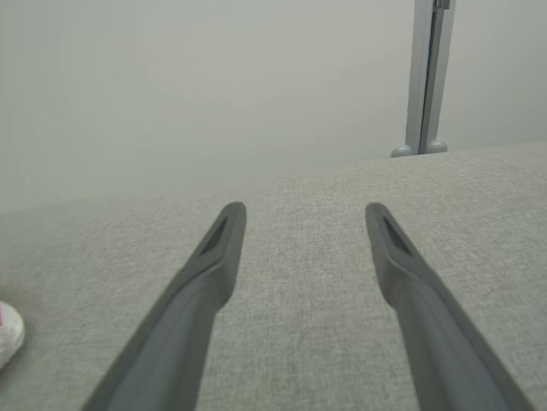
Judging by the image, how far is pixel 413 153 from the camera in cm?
57.4

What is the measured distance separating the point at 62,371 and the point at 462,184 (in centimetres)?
26.7

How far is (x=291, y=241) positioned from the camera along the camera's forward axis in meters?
0.201

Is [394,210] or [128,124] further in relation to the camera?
[128,124]

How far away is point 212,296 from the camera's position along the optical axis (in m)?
0.078

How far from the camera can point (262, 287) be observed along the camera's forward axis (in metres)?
0.172

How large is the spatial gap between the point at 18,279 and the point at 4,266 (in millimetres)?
31

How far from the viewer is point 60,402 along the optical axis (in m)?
0.142

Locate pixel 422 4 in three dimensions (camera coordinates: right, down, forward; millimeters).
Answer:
(229, -314, 441)

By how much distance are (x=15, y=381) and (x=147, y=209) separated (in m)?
0.145

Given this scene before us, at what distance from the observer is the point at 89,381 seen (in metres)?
0.147

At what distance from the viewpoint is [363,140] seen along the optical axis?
0.565m

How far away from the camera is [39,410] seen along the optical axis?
0.141 metres

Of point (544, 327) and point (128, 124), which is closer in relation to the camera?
point (544, 327)

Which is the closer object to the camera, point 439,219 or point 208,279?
point 208,279

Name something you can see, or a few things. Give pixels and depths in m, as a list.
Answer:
- grey post (431, 65): 0.498 m

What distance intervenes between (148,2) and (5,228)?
36.2 centimetres

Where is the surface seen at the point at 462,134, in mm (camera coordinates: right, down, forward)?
(365, -136, 554)
